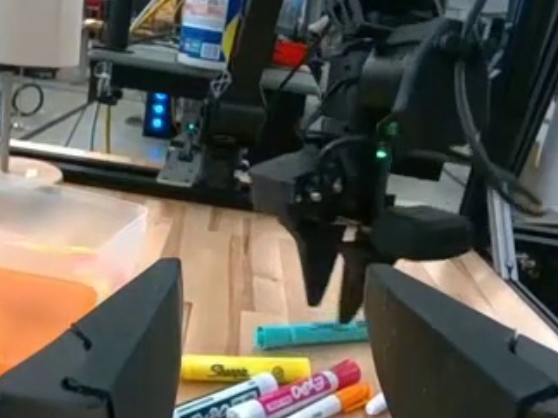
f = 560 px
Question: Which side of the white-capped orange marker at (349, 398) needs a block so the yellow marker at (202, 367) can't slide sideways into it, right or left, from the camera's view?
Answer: left

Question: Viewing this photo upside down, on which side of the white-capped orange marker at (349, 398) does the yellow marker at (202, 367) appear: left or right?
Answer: right

